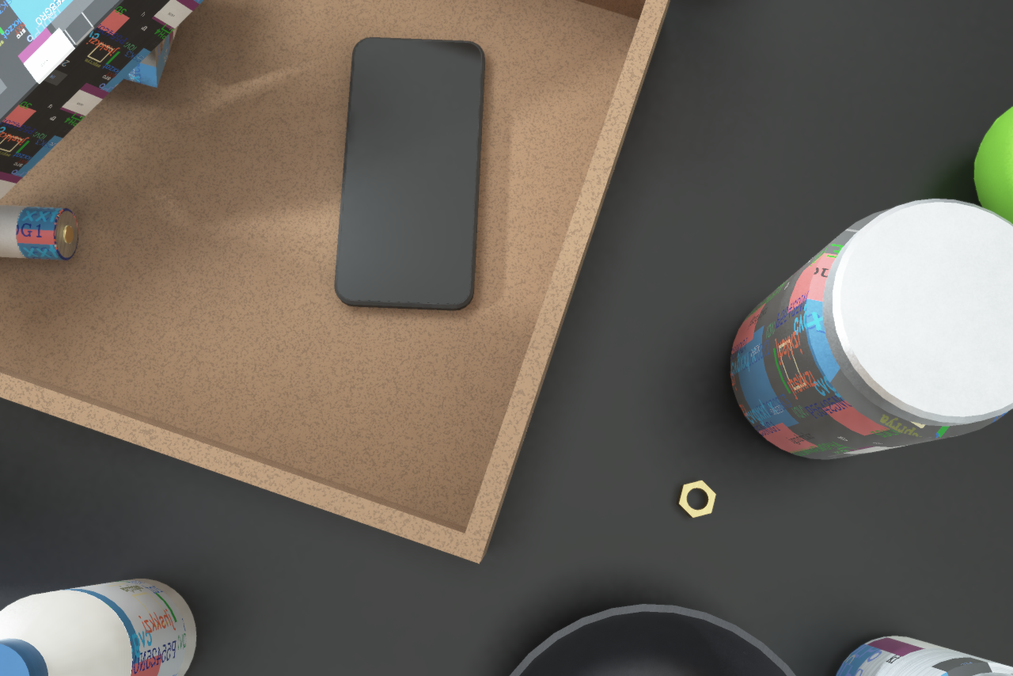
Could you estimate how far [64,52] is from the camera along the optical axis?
387 millimetres

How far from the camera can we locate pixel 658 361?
18.87 inches

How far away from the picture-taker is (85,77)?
0.41 m

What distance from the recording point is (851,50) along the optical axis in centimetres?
51.2

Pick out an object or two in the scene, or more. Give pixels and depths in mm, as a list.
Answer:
- jar [885, 336]: 330 mm
- phone [411, 175]: 486 mm

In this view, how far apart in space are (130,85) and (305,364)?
0.18 metres

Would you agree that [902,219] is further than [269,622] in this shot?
No

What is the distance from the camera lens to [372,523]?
34.6 centimetres

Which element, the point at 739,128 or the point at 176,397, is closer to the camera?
the point at 176,397

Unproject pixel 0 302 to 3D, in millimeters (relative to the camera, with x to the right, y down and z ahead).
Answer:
(-257, -18, 482)

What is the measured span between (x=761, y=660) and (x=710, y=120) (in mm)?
271

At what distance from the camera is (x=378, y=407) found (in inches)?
18.58

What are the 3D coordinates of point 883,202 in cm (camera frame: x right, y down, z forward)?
(19.7, -7.1, 49.5)

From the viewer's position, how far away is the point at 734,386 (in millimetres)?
466

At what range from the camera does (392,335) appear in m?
0.48

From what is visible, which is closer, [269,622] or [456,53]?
[269,622]

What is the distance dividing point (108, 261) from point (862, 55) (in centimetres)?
41.2

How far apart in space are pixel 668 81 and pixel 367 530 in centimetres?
28.2
